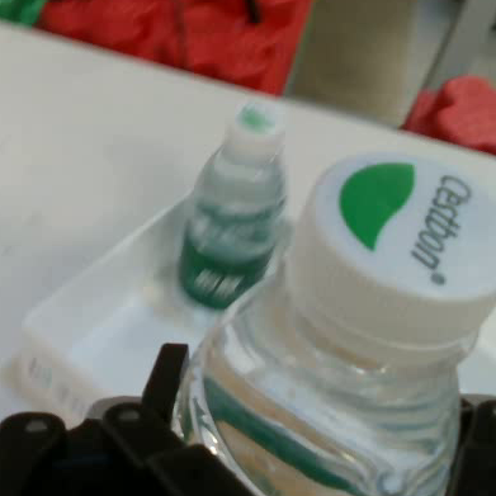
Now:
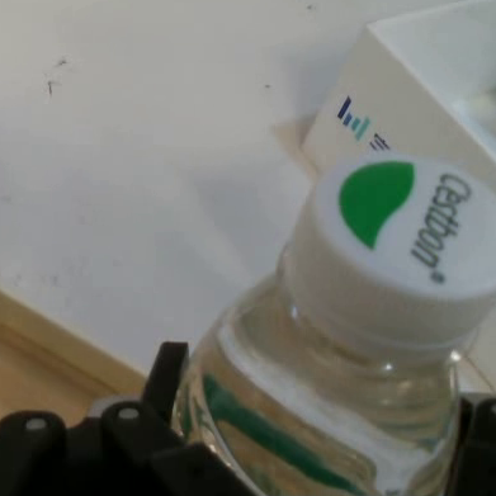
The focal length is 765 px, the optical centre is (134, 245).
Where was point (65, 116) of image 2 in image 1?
out of view
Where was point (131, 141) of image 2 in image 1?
out of view
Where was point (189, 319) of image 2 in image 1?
out of view
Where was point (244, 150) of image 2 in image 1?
out of view
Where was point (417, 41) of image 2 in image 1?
[68, 301]
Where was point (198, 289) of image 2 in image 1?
out of view
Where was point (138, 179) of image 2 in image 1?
out of view
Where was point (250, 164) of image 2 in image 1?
out of view
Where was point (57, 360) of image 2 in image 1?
out of view
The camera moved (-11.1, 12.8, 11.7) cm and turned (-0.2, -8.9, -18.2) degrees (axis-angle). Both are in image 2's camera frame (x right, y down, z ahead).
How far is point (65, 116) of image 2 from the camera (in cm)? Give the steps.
Same point in image 1: out of view, so can't triangulate
Depth by eye ≈ 39.8 cm
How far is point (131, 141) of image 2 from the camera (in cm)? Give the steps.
Same point in image 1: out of view, so can't triangulate
Depth by eye ≈ 39.4 cm
